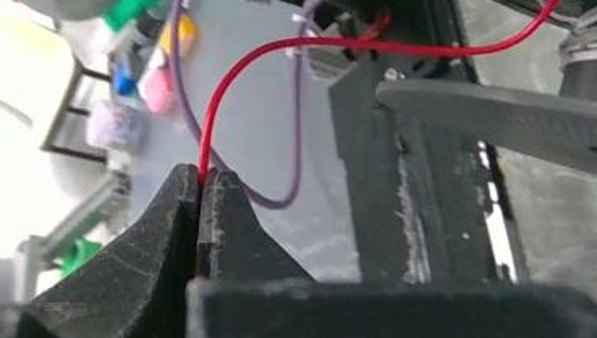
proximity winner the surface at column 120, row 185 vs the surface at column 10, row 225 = surface at column 120, row 185
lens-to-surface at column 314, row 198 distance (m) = 0.555
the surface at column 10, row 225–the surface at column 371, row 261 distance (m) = 2.541
